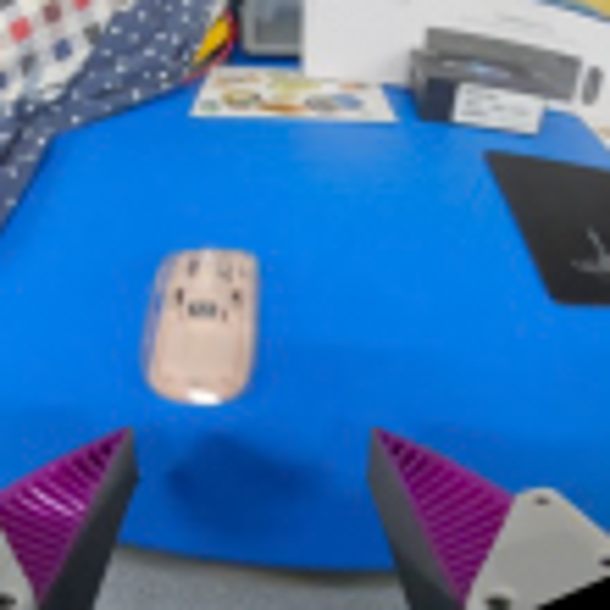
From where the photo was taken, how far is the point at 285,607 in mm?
850

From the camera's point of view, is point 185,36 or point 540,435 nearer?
point 540,435

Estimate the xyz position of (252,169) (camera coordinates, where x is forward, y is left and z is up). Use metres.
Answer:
(0.396, 0.043, 0.114)

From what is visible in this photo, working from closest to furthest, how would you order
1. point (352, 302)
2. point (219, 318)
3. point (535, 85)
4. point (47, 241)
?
point (219, 318) < point (352, 302) < point (47, 241) < point (535, 85)

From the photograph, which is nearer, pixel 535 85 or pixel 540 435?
pixel 540 435

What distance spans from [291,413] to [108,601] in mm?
898

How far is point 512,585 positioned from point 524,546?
1.4 cm

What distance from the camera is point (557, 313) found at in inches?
11.68

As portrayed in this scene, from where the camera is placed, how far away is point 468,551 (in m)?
0.09

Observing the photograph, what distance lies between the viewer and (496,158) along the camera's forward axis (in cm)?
43.3

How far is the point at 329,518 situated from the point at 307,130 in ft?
1.19

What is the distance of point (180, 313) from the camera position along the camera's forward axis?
0.25 m

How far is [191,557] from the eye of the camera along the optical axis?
0.604 ft

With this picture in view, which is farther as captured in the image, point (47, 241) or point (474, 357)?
point (47, 241)

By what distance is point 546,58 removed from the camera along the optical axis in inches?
19.59

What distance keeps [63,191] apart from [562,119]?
1.936 feet

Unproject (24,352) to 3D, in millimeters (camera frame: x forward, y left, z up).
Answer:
(248, 160, -31)

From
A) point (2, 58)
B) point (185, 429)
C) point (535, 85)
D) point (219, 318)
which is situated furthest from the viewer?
point (535, 85)

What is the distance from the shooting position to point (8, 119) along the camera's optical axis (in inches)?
14.11

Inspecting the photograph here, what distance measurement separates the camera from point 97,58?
1.355 feet

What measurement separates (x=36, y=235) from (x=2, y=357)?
0.12 m

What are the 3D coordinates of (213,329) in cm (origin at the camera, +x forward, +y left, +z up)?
(24.7, 4.7, -1.3)

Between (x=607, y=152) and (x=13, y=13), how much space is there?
2.183ft
